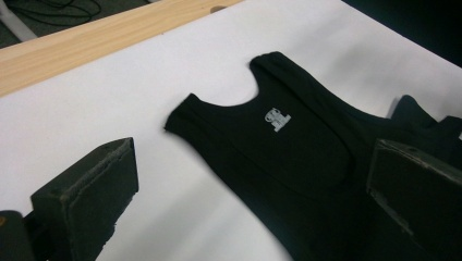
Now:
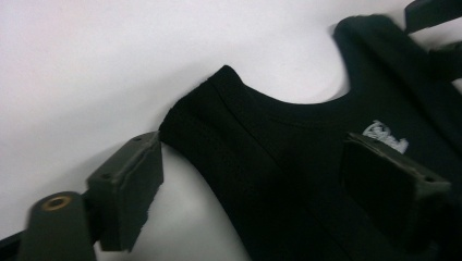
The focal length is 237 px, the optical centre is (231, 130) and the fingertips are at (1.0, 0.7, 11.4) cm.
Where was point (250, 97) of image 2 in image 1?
[204, 106]
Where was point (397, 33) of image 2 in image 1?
[284, 60]
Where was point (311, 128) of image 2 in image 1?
[238, 116]
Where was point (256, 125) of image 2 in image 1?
[210, 118]
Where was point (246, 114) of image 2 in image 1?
[204, 114]
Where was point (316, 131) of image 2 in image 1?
[241, 117]
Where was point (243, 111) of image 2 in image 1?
[203, 112]
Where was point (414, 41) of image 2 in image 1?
[295, 63]
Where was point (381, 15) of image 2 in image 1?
[276, 52]
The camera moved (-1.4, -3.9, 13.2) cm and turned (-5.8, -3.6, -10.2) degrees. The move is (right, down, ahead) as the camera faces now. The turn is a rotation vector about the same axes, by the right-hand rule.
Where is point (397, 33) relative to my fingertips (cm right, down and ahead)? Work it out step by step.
Match in image 1: (284, 60)
Lens distortion: small
With the camera's turn undone = (284, 60) rotated by (5.8, 3.6, 10.2) degrees = (316, 44)
Shift in x = 316 − 397 = -81 px
Pixels from centre = 316 − 231 = 85 px
Depth = (focal length × move right − pixels from centre × move ahead) / shift = (237 × (-1.4) − 85 × 13.2) / (-81) = (-331.8 − 1122) / (-81) = -1453.8 / (-81) = 17.9 cm
Right of the camera ≈ 12.7 cm
Down from the camera ≈ -7.5 cm
Offset = (right, down, depth) − fingertips = (12.7, -7.5, 17.9) − (1.0, 0.7, 11.4) = (11.7, -8.2, 6.5) cm
Between the fingers? no
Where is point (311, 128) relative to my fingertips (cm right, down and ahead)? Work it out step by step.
Match in image 1: (238, 116)
Lens distortion: small
With the camera's turn undone = (238, 116) rotated by (5.8, 3.6, 10.2) degrees = (258, 95)
Shift in x = 258 − 311 = -53 px
Pixels from centre = 258 − 231 = 27 px
Depth = (focal length × move right − pixels from centre × move ahead) / shift = (237 × (-1.4) − 27 × 13.2) / (-53) = (-331.8 − 356.4) / (-53) = -688.2 / (-53) = 13.0 cm
Right of the camera = (x − centre x) × depth / focal length = (311 − 231) × 13.0 / 237 = 4.4 cm
Down from the camera = (y − centre y) × depth / focal length = (128 − 130) × 13.0 / 237 = -0.1 cm
Offset = (right, down, depth) − fingertips = (4.4, -0.1, 13.0) − (1.0, 0.7, 11.4) = (3.4, -0.8, 1.6) cm
Between the fingers? no
